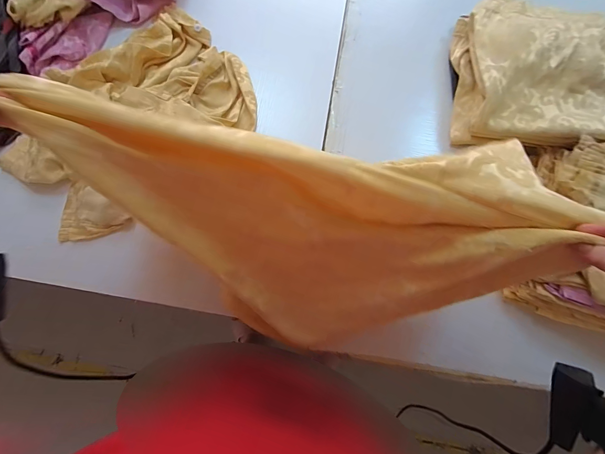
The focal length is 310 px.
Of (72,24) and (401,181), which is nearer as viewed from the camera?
(401,181)

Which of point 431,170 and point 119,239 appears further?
point 119,239

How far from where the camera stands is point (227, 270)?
1.362ft

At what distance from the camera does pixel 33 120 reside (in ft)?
0.967

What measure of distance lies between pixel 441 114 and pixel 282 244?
478 millimetres

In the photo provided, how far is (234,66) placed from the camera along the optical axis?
2.031ft

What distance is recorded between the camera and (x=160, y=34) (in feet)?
2.047

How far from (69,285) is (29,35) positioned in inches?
18.87

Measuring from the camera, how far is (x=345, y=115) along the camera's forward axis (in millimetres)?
618

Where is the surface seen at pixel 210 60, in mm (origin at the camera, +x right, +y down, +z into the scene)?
(-183, -333, 608)

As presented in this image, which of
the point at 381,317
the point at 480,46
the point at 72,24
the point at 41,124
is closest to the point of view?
the point at 41,124

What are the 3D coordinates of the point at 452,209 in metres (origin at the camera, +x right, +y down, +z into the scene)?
(0.157, -0.019, 0.327)

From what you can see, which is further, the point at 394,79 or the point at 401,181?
the point at 394,79

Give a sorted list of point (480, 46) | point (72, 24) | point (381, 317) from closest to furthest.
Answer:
point (381, 317), point (480, 46), point (72, 24)

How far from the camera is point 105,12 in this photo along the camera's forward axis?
0.649 metres

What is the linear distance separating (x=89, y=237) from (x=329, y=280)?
1.479 ft

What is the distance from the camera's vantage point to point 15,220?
26.70 inches

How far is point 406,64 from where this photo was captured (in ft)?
2.171

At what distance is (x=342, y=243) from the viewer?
1.316ft

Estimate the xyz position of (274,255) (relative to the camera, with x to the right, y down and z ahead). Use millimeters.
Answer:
(-36, 37, 415)

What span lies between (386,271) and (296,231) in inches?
4.87

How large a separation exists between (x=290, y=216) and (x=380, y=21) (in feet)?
1.833

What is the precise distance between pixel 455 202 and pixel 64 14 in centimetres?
78.6
